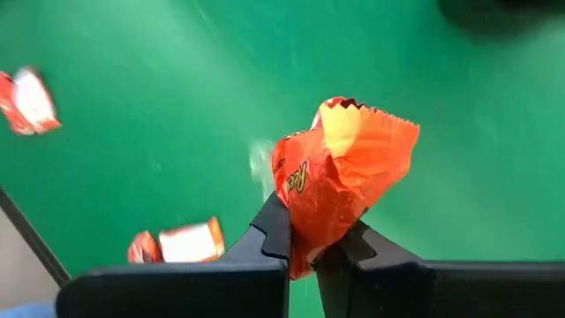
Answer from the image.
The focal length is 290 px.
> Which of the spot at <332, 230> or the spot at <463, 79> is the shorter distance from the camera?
spot at <332, 230>
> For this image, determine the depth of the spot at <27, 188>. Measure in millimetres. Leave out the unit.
369
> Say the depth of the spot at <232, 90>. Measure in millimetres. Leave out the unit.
311
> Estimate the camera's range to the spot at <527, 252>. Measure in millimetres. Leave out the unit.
253
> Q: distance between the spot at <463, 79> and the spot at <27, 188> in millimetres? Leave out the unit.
521
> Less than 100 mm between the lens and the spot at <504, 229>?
no
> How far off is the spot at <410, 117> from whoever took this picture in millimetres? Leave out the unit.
274
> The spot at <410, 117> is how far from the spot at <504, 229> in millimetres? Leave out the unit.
130
